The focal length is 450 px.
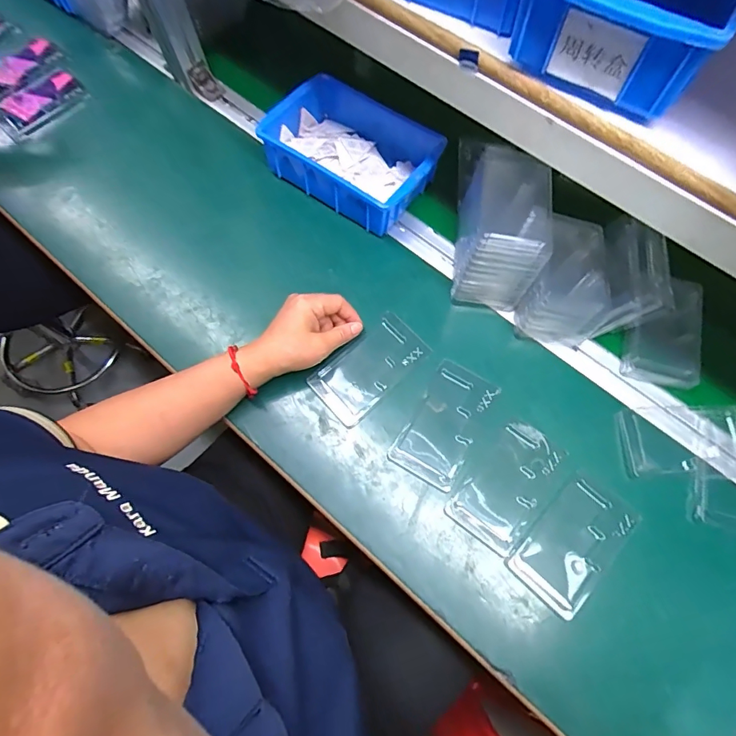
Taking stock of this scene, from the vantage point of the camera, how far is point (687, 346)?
1.642 feet

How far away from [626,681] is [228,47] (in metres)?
0.915

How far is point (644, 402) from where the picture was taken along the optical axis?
18.97 inches

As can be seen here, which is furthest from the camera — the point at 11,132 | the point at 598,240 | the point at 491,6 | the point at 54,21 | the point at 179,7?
the point at 54,21

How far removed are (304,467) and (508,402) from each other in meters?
0.230

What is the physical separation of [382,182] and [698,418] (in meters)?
0.450

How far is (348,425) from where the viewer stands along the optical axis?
48.6 centimetres

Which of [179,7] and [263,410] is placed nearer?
[263,410]

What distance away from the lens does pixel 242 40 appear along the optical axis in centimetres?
64.9

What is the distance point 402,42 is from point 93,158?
0.489m

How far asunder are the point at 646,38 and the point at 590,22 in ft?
0.117

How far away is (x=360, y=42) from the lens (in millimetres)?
443

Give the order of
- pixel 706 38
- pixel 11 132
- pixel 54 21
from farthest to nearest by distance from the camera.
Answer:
pixel 54 21, pixel 11 132, pixel 706 38

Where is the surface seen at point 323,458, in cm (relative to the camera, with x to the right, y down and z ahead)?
(-4.8, 9.6, 47.6)

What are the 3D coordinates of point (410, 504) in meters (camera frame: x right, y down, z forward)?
(0.043, 0.140, 0.457)

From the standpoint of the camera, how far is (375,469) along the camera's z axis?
1.546 ft

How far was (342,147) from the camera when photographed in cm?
57.7

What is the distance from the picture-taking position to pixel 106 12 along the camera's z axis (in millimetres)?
673

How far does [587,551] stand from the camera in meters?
0.437

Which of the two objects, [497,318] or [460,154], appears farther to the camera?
[460,154]

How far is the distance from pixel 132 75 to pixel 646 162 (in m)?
0.762

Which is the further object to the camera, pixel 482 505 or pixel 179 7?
pixel 179 7

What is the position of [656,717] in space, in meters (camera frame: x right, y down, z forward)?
(0.256, 0.310, 0.398)
